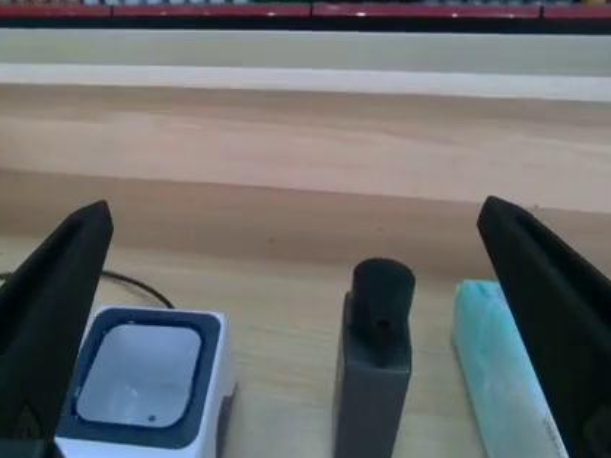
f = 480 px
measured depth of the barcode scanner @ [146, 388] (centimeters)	26.7
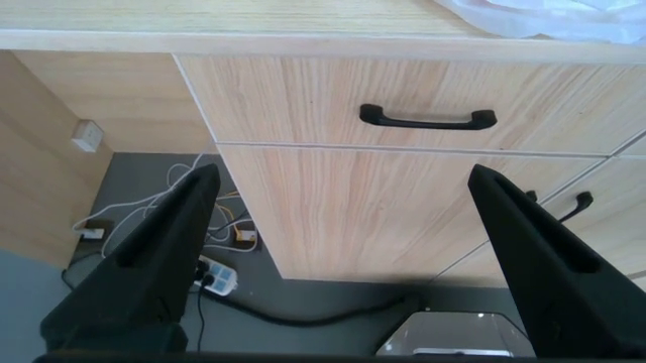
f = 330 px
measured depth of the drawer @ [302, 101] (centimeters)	29.7
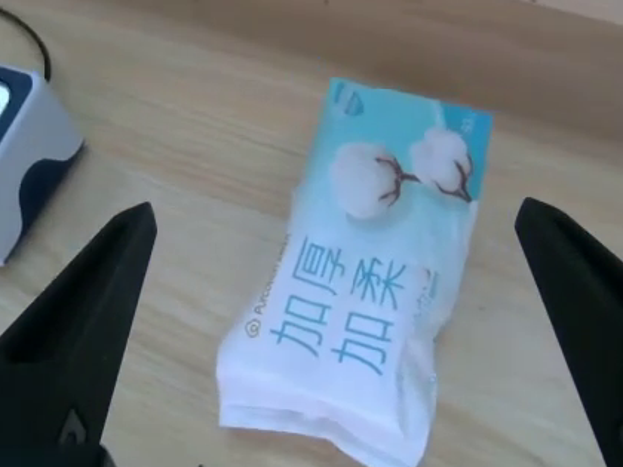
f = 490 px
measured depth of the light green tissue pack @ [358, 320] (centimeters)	23.8
